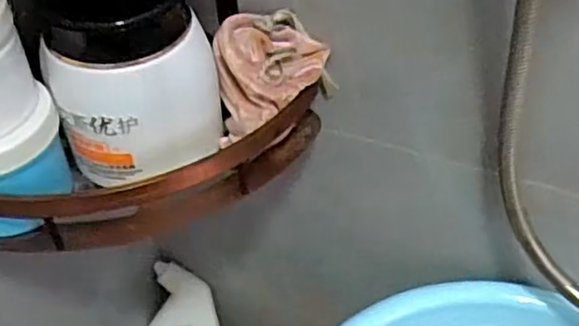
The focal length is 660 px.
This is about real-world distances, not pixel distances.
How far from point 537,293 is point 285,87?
0.922 ft

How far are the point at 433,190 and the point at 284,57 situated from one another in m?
0.194

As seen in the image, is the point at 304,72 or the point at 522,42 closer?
the point at 522,42

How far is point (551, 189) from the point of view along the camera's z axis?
490 millimetres

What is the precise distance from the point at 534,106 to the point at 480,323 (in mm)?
194

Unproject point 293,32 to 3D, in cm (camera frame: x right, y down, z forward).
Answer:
(0.3, -9.4, 47.3)

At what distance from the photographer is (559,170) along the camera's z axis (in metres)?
0.484

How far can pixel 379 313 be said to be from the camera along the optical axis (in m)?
0.540

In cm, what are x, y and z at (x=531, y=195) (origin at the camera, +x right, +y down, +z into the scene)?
(18.2, 2.5, 49.7)

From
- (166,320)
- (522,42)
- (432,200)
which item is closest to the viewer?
(522,42)

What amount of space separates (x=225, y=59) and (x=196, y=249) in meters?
0.396

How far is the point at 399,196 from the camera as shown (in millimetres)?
583

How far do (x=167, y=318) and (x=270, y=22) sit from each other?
474 millimetres

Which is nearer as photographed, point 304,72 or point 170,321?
point 304,72

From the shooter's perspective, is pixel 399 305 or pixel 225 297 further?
pixel 225 297

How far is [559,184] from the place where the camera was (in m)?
0.487

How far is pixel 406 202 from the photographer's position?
58.3 cm

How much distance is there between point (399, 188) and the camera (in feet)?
1.897

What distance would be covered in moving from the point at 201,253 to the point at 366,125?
1.060ft

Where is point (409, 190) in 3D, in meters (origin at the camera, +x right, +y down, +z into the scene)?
(0.105, 0.024, 0.575)

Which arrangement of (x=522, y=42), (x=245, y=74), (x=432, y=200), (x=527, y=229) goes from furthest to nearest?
1. (x=432, y=200)
2. (x=527, y=229)
3. (x=245, y=74)
4. (x=522, y=42)

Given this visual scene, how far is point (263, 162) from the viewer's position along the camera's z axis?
0.485 m

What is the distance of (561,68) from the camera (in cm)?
45.2
